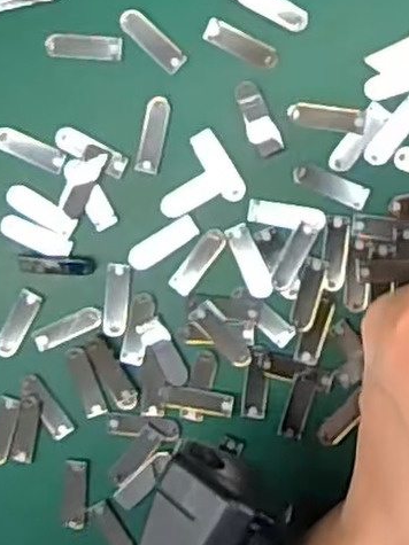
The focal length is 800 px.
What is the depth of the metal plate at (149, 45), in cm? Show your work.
Endpoints: (122, 13), (180, 68)
True size ≈ 2.9 cm
Apparent size = sqrt((180 - 122)^2 + (68 - 13)^2) = 80 px
Distance = focal length * true size / apparent size = 800 * 2.9 / 80 = 29.0 cm
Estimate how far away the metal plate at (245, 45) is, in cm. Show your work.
Endpoints: (205, 26), (276, 63)
True size ≈ 2.9 cm
Apparent size = sqrt((276 - 205)^2 + (63 - 26)^2) = 80 px
Distance = focal length * true size / apparent size = 800 * 2.9 / 80 = 29.0 cm
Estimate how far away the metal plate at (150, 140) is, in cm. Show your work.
Endpoints: (161, 96), (144, 173)
True size ≈ 2.9 cm
Apparent size = sqrt((161 - 144)^2 + (173 - 96)^2) = 79 px
Distance = focal length * true size / apparent size = 800 * 2.9 / 79 = 29.4 cm
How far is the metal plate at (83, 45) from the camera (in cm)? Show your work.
Endpoints: (44, 45), (122, 50)
True size ≈ 2.9 cm
Apparent size = sqrt((122 - 44)^2 + (50 - 45)^2) = 78 px
Distance = focal length * true size / apparent size = 800 * 2.9 / 78 = 29.7 cm
